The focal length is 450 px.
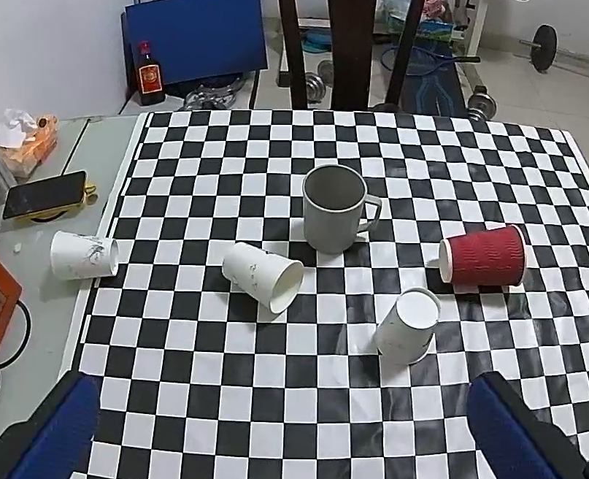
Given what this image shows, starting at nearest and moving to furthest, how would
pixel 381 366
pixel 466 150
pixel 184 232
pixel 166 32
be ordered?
pixel 381 366 → pixel 184 232 → pixel 466 150 → pixel 166 32

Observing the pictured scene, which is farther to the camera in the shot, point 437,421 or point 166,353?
point 166,353

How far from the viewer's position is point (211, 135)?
809 millimetres

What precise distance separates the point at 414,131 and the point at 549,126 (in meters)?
1.68

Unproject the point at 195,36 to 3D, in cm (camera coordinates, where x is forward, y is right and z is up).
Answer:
(132.3, -31.7, 65.8)

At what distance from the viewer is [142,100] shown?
1.37m

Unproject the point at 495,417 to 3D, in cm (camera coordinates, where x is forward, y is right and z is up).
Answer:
(9.3, 4.8, -4.2)

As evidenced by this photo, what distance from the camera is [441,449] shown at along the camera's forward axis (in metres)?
0.48

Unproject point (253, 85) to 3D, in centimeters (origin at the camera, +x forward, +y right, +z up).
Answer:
(142.2, -13.3, 50.8)

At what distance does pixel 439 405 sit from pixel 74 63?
1114mm

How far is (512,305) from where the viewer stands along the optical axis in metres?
0.60

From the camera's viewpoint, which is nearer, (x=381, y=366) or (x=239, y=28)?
(x=381, y=366)

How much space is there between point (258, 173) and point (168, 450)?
46.0 cm

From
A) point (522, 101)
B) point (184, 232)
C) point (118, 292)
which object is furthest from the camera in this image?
point (522, 101)

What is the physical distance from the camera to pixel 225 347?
564 millimetres

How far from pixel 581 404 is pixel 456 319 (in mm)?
228

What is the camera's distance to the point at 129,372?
1.770 ft

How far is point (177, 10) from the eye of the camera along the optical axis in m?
1.27

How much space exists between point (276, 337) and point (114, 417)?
0.769 feet

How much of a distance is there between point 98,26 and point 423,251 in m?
1.08

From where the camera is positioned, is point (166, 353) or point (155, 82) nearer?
point (166, 353)

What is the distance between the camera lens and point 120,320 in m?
0.58

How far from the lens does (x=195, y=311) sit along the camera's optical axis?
59.6 cm
